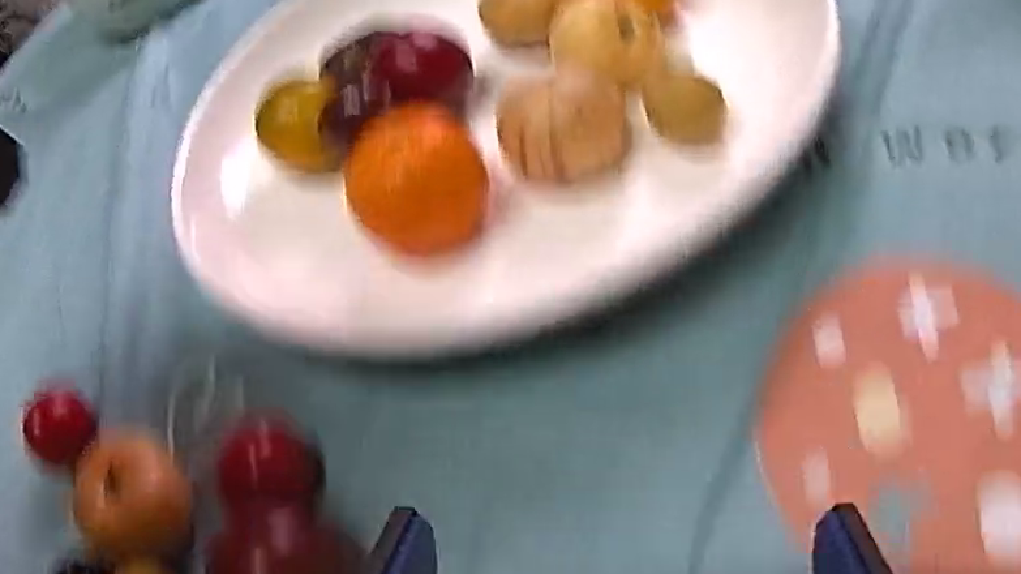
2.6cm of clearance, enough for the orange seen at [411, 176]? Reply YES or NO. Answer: NO
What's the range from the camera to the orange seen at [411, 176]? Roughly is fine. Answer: The camera is 23cm from the orange seen at [411, 176].
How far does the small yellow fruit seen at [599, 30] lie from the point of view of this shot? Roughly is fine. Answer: I'd estimate 26cm.
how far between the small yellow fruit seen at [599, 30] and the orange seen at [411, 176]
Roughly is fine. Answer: Approximately 8cm.
